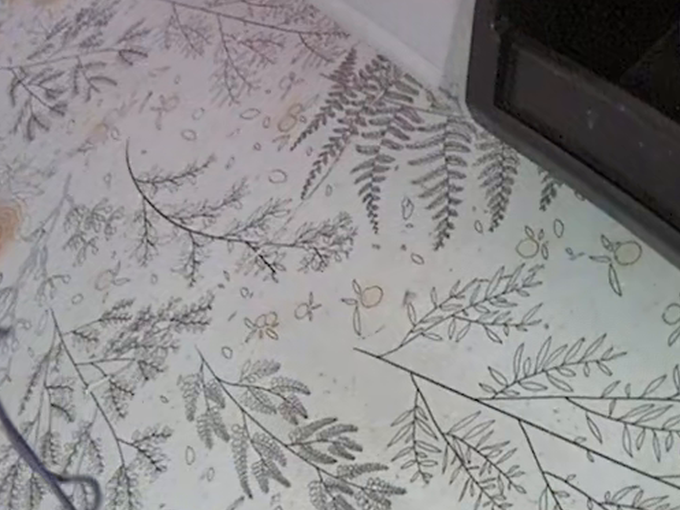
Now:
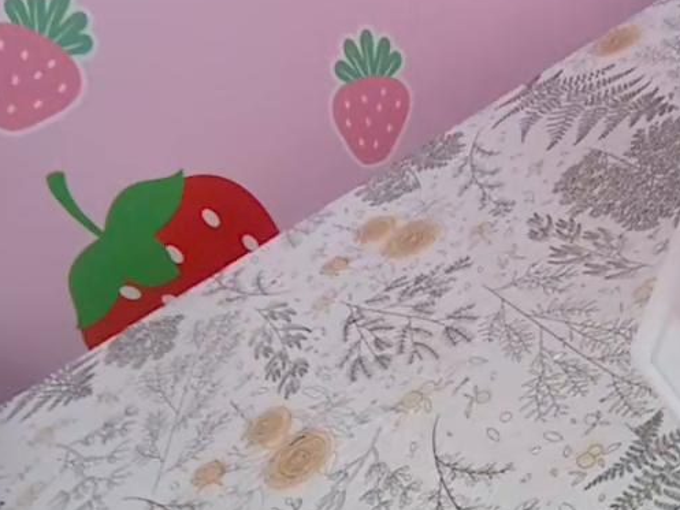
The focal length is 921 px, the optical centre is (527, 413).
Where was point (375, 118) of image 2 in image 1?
out of view
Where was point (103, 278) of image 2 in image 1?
out of view
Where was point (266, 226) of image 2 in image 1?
out of view
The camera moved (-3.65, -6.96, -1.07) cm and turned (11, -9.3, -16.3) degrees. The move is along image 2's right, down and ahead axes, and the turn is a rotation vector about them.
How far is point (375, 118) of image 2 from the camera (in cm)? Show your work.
In image 1: out of view, so can't triangulate
Depth by eye ≈ 73.7 cm
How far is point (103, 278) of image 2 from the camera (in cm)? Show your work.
In image 1: out of view, so can't triangulate
Depth by eye ≈ 69.7 cm
